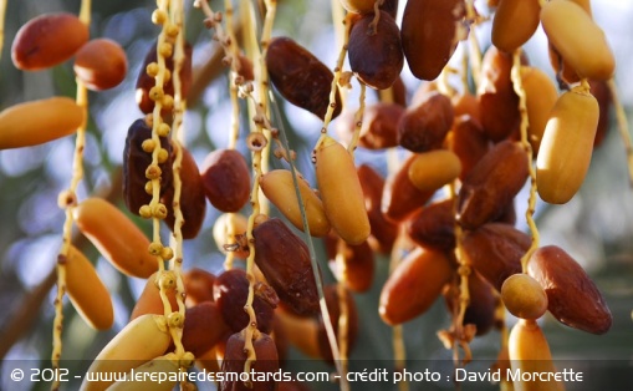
What does the brown date near (286, 265) measure lengthwise? Use a full sentence.
The true length of the brown date near (286, 265), not its pixel size, is 35 mm.
Compute the real length of the unripe yellow date near (566, 146). Use a full sentence.
The length of the unripe yellow date near (566, 146) is about 39 mm.
How far is the unripe yellow date near (566, 146) away from the brown date near (286, 265)? Use a full sentence.
Taking depth into account, the unripe yellow date near (566, 146) and the brown date near (286, 265) are 103 mm apart.
Planning a pinch grasp on the unripe yellow date near (566, 146): how wide is it? Tell me briefly.
The unripe yellow date near (566, 146) measures 17 mm across.
The brown date near (286, 265) — how wide is it in reality? Use a full sentence.
The real-world width of the brown date near (286, 265) is close to 17 mm.
